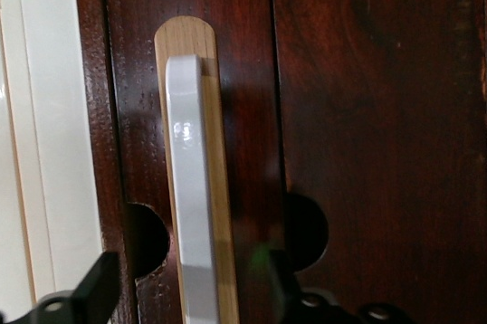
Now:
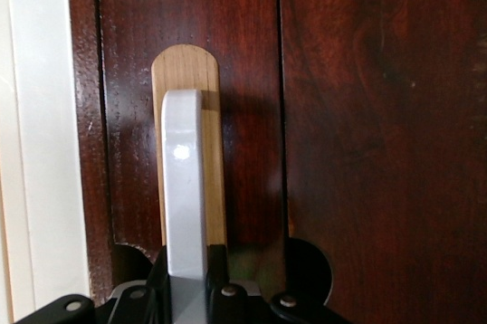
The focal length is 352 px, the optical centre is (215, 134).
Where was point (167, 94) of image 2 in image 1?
[170, 59]
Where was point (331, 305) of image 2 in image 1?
[329, 255]
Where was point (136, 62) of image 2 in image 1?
[140, 35]
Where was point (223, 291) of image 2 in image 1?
on the gripper
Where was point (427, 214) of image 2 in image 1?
[416, 167]
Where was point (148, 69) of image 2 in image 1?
[151, 40]
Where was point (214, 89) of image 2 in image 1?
[212, 56]
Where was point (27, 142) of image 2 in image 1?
[40, 113]
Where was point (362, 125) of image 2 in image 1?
[352, 85]
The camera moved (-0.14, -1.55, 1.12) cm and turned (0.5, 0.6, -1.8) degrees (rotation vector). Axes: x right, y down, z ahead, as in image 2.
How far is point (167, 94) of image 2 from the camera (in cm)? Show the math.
Same point in image 1: (170, 59)
Lens distortion: small
Corrected for the turn = (170, 59) rotated by (-0.5, -0.6, 1.8) degrees = (169, 61)
Disparity in y = 61 − 94 = -33 px
Pixels from centre = 61 − 134 = -73 px
Depth = (focal length × move down − pixels from centre × move ahead) / disparity = (352 × (-1.55) − (-73) × 1.12) / (-33) = (-545.6 − (-81.76)) / (-33) = -463.84 / (-33) = 14.1 cm
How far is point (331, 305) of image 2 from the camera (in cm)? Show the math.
Same point in image 1: (329, 255)
Lens distortion: small
Corrected for the turn = (329, 255) rotated by (-0.5, -0.6, 1.8) degrees = (321, 262)
Disparity in y = 262 − 305 = -43 px
Pixels from centre = 262 − 134 = 128 px
Depth = (focal length × move down − pixels from centre × move ahead) / disparity = (352 × (-1.55) − 128 × 1.12) / (-43) = (-545.6 − 143.36) / (-43) = -688.96 / (-43) = 16.0 cm
